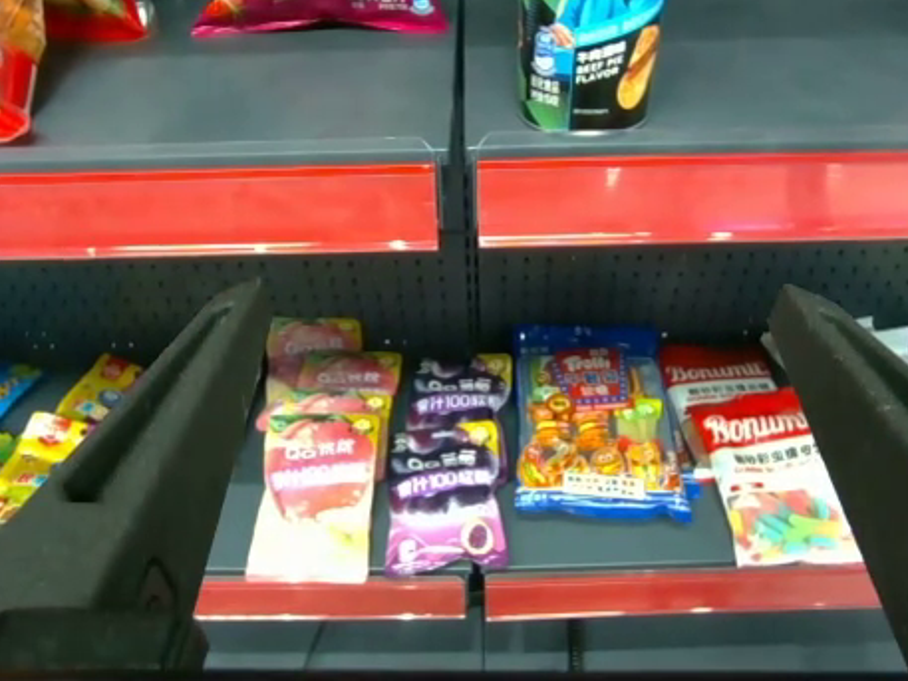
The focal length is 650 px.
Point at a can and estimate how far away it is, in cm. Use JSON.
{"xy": [589, 4], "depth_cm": 27.0}
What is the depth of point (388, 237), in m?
0.301
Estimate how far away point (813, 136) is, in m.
0.292
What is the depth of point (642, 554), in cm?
58.5
